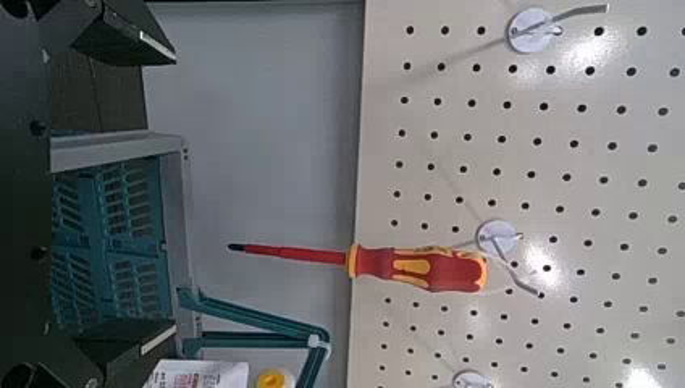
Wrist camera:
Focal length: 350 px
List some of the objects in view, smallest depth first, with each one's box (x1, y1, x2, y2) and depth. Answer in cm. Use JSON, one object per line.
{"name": "red yellow screwdriver", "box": [228, 244, 488, 293], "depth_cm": 24.5}
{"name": "teal plastic crate", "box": [50, 158, 171, 335], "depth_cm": 27.7}
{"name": "white pegboard", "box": [347, 0, 685, 388], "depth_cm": 29.4}

